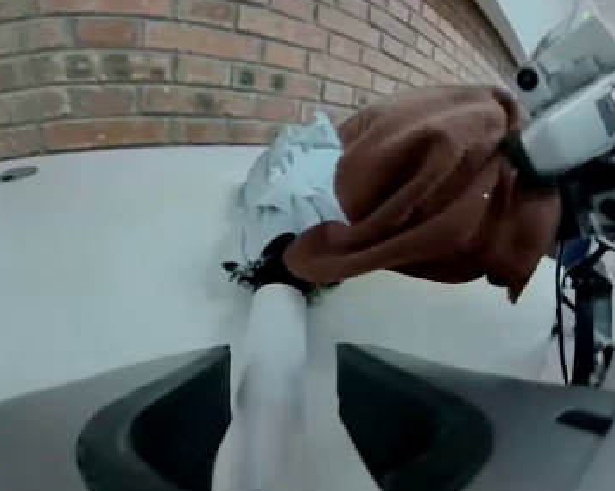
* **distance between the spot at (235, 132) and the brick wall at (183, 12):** 0.271m
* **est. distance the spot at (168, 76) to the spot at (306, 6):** 0.362m
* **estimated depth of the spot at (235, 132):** 0.543m
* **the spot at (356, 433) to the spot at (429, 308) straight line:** 0.166m
